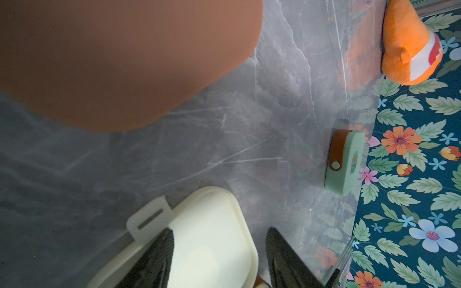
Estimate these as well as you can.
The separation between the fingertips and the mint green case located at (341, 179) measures 263 millimetres.
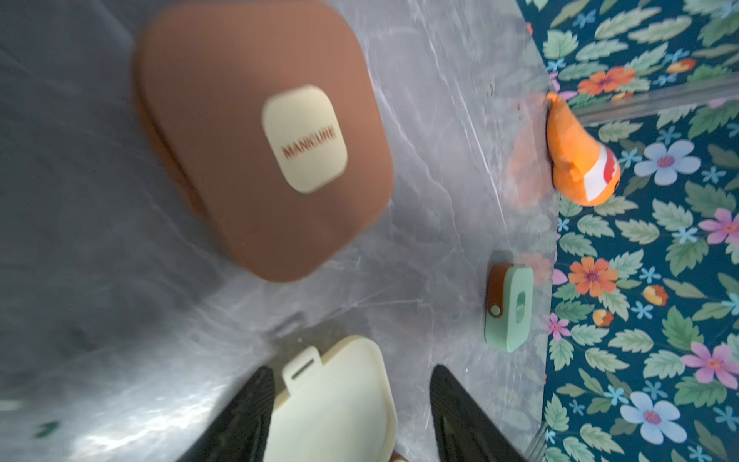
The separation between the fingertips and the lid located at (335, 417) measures 94 millimetres.
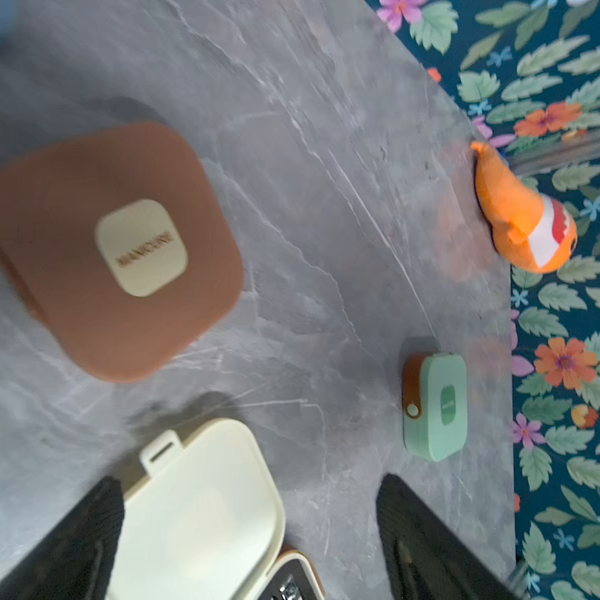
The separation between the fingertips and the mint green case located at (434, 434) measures 338 millimetres.
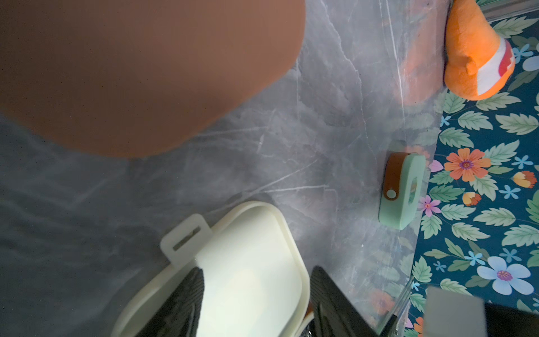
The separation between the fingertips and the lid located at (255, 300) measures 50 millimetres.
